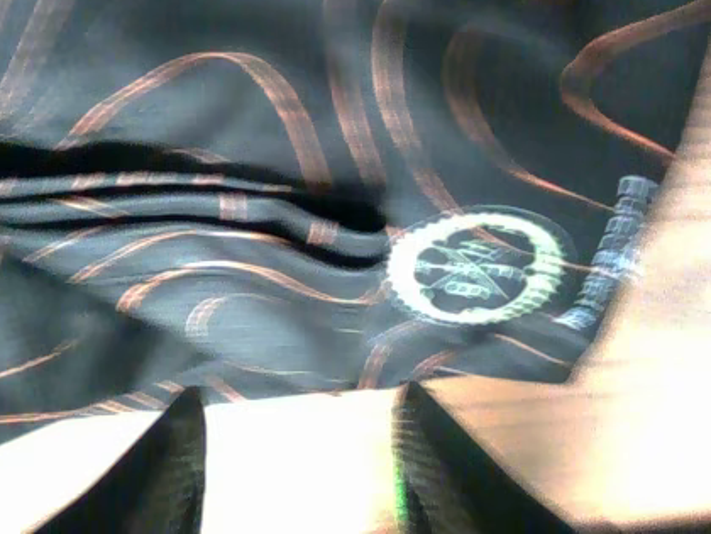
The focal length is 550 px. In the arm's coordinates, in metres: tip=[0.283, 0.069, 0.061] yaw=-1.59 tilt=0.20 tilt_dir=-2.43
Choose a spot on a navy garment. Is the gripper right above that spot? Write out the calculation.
Navy garment: pixel (254, 163)
Spot straight below the gripper: (271, 242)
Offset right in the image ≈ -0.003 m
Offset up in the image ≈ 0.021 m
Image right, in the arm's axes = (cos(yaw), sin(yaw)) = (cos(-1.59), sin(-1.59)) = (-0.019, -1.000)
Image up, in the arm's axes = (-sin(yaw), cos(yaw)) = (1.000, -0.019)
Move = offset right · image right + offset up · image up = -0.003 · (-0.019, -1.000) + 0.021 · (1.000, -0.019) = (0.021, 0.003) m
Target = tip + move = (0.283, 0.069) + (0.021, 0.003) = (0.304, 0.072) m
Distance to move = √(0.021² + 0.003²) = 0.021 m
Lined up (within 0.02 m)? 0.021 ≥ 0.02, so no
